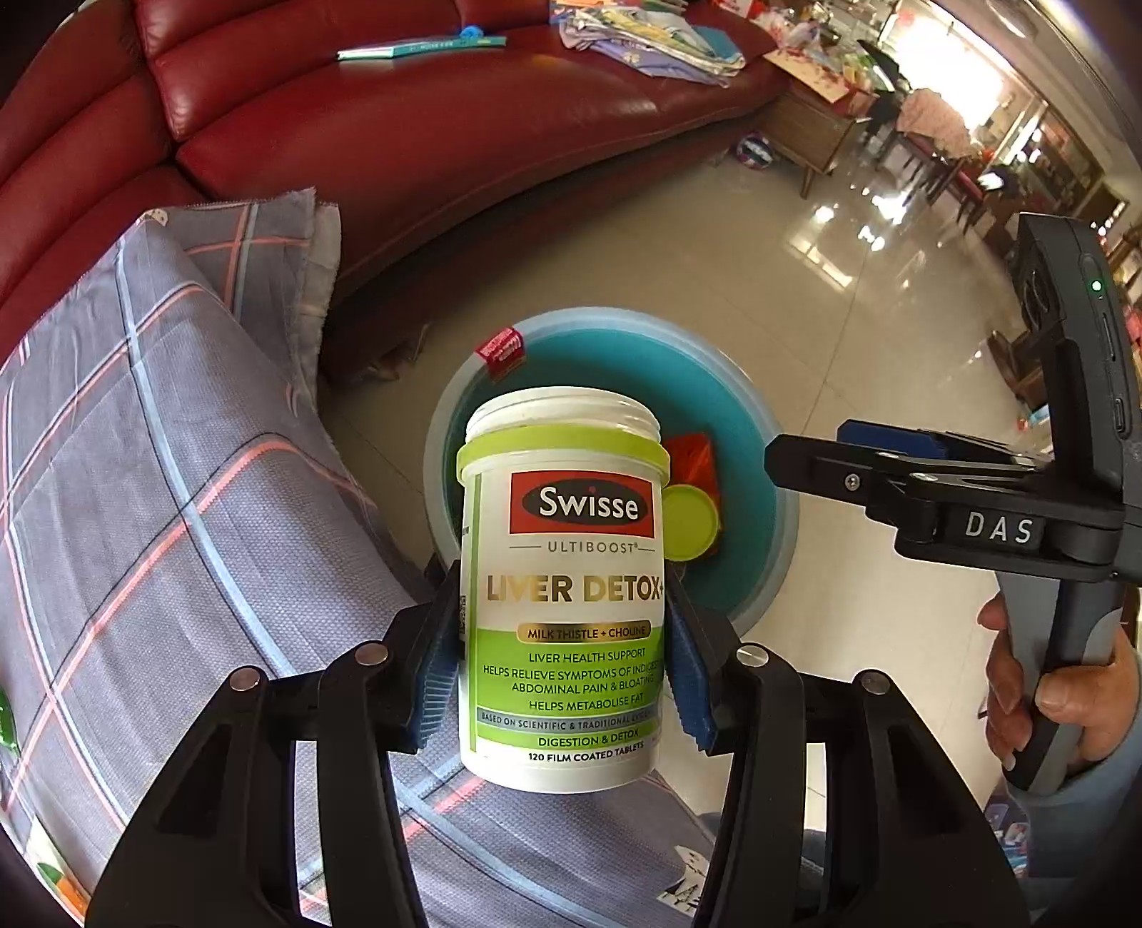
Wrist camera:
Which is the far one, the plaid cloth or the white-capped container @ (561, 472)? The plaid cloth
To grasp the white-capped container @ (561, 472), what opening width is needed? 4.5 centimeters
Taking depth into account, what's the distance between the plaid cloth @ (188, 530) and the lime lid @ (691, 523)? 29.0 centimeters
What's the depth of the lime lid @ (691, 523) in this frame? 28.0 centimeters
